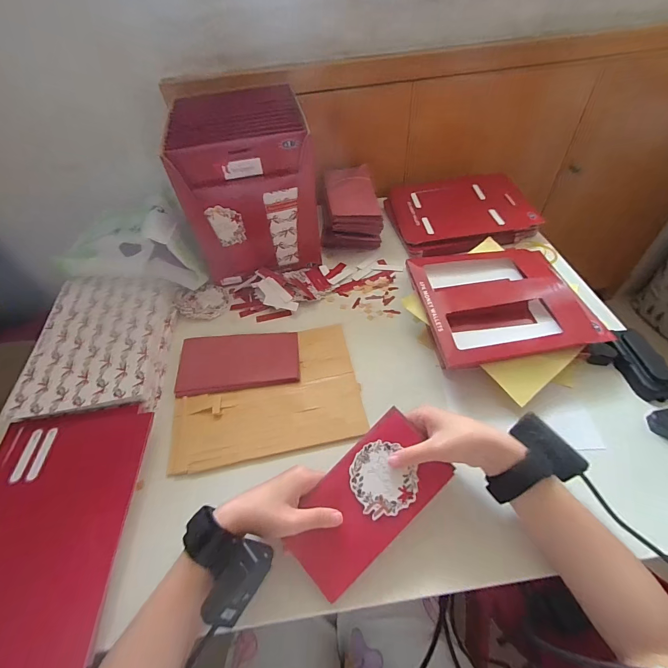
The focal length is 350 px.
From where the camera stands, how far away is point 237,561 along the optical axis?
0.300 meters

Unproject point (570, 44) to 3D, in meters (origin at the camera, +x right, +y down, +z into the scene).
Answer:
(0.502, -0.614, 0.739)

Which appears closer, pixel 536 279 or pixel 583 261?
pixel 536 279

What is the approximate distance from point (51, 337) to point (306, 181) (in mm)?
456

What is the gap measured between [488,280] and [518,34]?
556 millimetres

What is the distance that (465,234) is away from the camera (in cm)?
65.3

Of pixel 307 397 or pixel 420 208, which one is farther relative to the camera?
pixel 420 208

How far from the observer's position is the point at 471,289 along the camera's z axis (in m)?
0.540

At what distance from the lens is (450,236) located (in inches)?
25.83

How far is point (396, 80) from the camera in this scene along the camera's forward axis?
0.701 meters

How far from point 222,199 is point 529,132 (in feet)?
2.511

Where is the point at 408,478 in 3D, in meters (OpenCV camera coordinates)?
(0.077, 0.150, 0.361)

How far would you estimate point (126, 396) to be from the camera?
46.0 centimetres

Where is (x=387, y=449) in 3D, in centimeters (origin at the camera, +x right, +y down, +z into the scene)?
(5.7, 12.3, 37.1)

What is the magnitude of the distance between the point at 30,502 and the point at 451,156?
3.507ft

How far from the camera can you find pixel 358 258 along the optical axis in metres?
0.684

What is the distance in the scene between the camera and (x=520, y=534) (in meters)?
0.356

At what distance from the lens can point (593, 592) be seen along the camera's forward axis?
1.029 feet

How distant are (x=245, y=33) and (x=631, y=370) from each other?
2.601ft

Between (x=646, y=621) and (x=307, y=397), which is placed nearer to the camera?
(x=646, y=621)

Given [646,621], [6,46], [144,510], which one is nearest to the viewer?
[646,621]

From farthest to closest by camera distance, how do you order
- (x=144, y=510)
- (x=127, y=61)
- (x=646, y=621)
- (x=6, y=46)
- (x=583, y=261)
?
1. (x=583, y=261)
2. (x=6, y=46)
3. (x=127, y=61)
4. (x=144, y=510)
5. (x=646, y=621)

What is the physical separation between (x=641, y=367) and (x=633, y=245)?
3.172 feet
